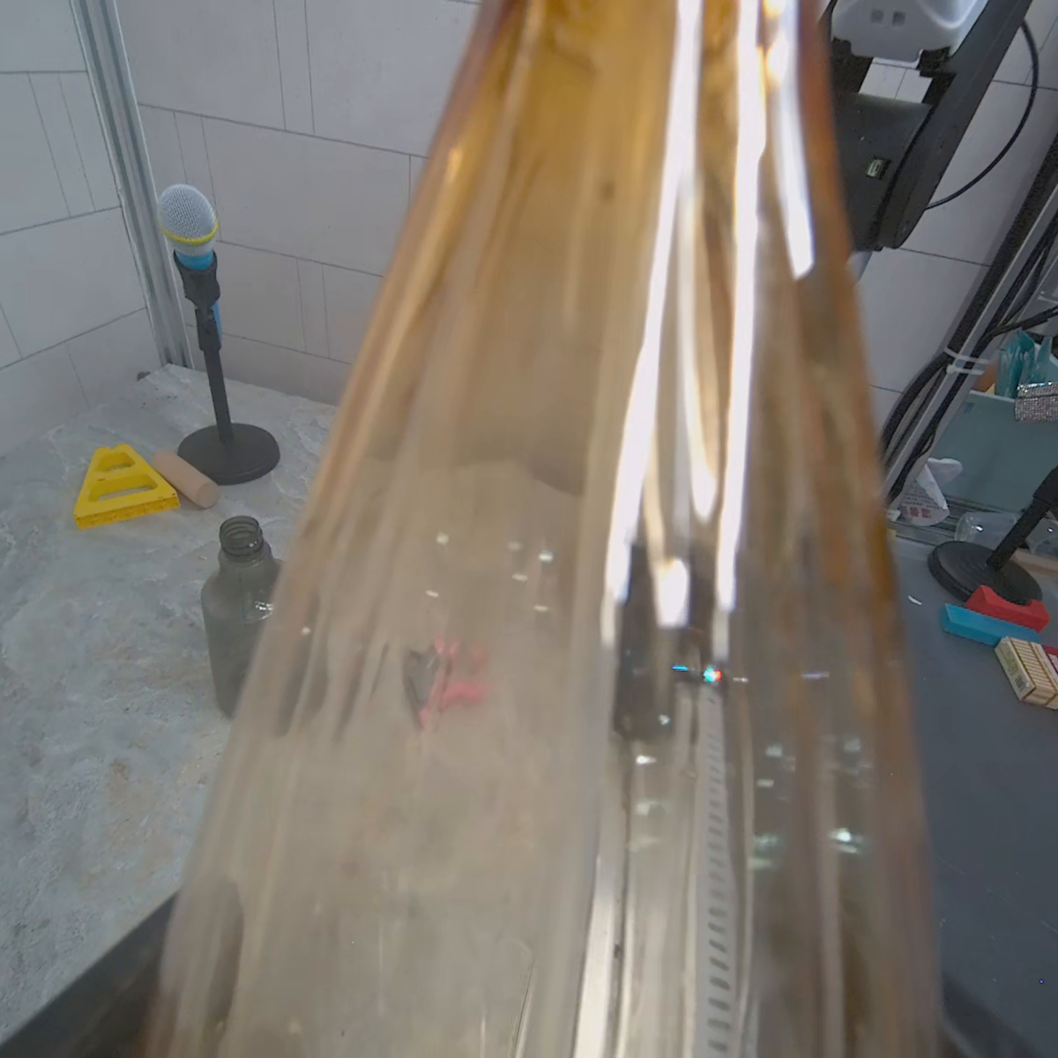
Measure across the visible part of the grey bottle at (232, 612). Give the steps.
Physical size ≈ 12.7 cm
Opposite edges: (213, 681), (258, 522)
Size in the image = √((258 − 213)² + (681 − 522)²) = 165 px
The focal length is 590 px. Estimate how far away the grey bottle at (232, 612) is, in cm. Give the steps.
Depth = focal length × physical size ÷ size in the image = 590 × 12.7 ÷ 165 = 45.4 cm
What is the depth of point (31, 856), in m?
0.371
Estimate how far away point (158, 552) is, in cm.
57.8
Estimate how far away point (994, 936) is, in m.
0.405
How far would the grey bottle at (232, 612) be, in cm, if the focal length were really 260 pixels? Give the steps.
Depth = focal length × physical size ÷ size in the image = 260 × 12.7 ÷ 165 = 20.0 cm
